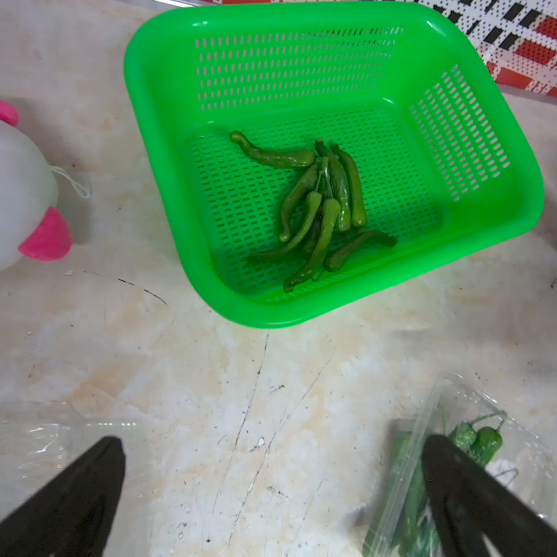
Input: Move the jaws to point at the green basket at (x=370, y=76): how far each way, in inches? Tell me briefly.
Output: 5.0 inches right and 4.7 inches up in the gripper frame.
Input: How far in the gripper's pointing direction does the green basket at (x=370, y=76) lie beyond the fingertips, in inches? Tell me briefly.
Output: About 15.8 inches, forward only.
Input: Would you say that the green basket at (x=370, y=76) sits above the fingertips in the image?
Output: Yes.
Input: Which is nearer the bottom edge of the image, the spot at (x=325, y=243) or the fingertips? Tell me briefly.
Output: The fingertips are nearer the bottom of the image than the spot at (x=325, y=243).
